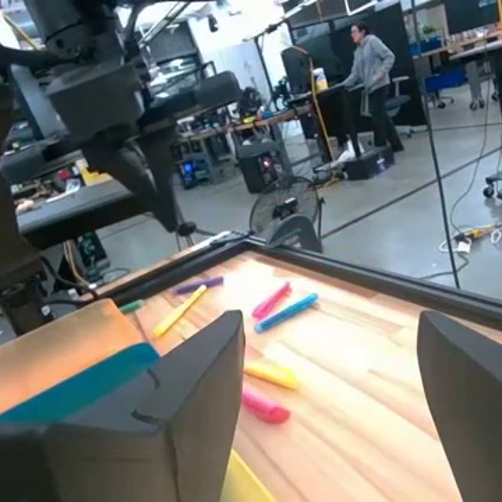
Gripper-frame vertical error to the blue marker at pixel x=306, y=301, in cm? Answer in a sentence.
The up/down offset of the blue marker at pixel x=306, y=301 from the tool axis, in gripper coordinates, is 19.2 cm down.

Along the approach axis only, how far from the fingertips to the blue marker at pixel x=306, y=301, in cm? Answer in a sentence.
Depth-wise, along the approach, the blue marker at pixel x=306, y=301 lies in front of the fingers by 39.8 cm.

